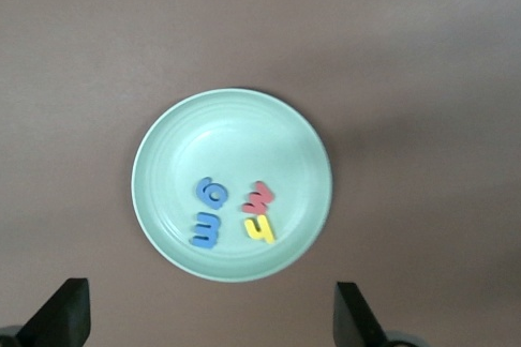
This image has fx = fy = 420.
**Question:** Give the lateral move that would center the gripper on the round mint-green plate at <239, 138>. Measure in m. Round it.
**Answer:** From here, 0.01 metres right.

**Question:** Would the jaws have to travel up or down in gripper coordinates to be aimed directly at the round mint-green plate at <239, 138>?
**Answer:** Move the gripper up.

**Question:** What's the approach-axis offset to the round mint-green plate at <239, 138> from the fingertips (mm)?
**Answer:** I'd say 266 millimetres.

